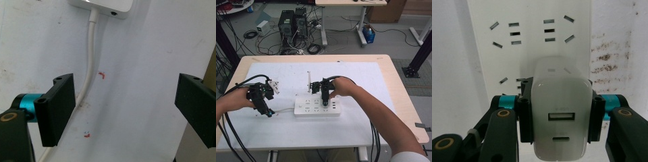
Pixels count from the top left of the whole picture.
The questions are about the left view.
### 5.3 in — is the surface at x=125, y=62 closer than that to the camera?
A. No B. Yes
A

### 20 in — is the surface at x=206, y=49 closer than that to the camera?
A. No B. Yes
B

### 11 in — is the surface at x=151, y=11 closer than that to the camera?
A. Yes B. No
A

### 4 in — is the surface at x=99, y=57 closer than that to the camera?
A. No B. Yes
A

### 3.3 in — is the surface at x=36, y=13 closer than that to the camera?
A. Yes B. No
B

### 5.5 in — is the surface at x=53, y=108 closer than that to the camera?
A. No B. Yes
B

